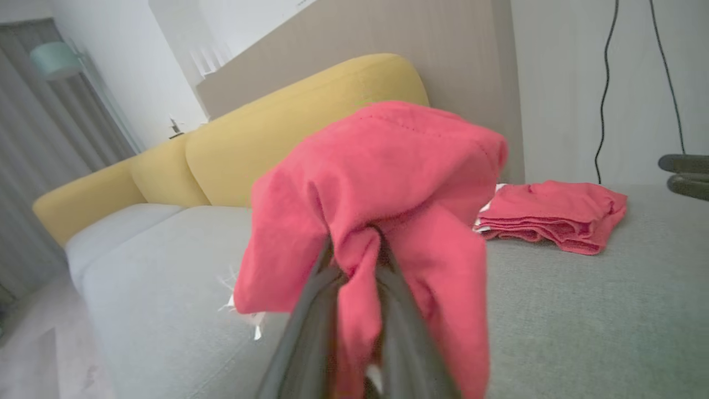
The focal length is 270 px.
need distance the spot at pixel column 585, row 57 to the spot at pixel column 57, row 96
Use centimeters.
368.1 centimeters
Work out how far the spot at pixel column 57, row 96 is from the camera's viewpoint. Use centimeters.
225.9 centimeters
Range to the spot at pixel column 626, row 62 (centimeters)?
65.5 centimeters
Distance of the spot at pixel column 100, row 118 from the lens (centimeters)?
250.4 centimeters
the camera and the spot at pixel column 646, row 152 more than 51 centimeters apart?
yes
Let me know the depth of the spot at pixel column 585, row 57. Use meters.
0.699 meters
